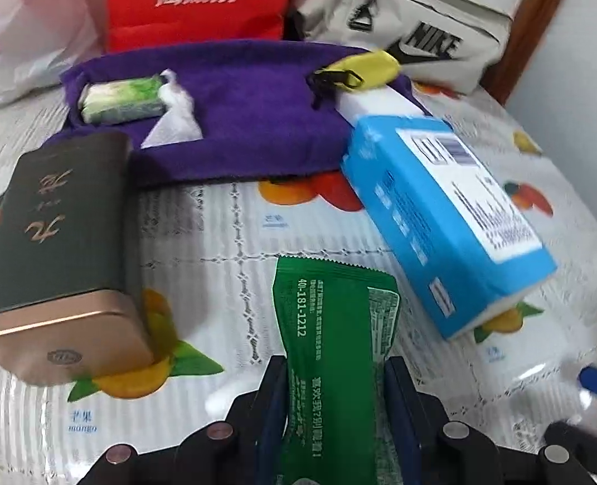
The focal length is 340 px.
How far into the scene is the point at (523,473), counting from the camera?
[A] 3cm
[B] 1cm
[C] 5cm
C
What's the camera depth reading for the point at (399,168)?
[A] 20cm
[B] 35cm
A
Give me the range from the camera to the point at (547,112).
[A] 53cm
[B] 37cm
A
